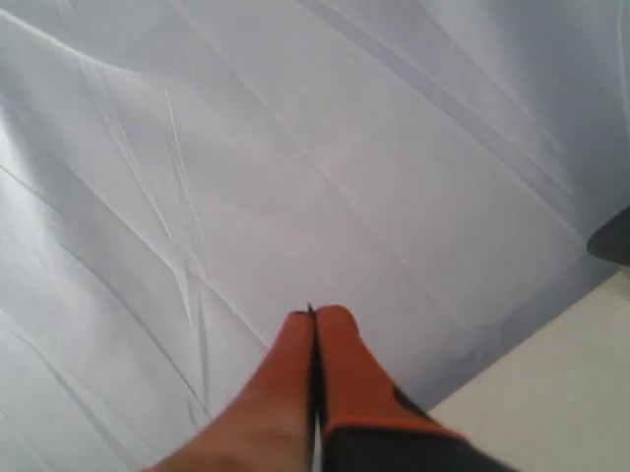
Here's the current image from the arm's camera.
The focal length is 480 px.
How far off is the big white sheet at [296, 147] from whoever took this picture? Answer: ~70.4 cm.
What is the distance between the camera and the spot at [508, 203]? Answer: ~69.2 cm.
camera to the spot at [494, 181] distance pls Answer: ~68.9 cm.
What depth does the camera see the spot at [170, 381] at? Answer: ~76.8 cm.
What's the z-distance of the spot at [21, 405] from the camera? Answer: ~78.6 cm.
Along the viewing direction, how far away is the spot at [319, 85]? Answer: ~69.0 cm.
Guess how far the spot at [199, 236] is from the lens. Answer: ~73.2 cm.
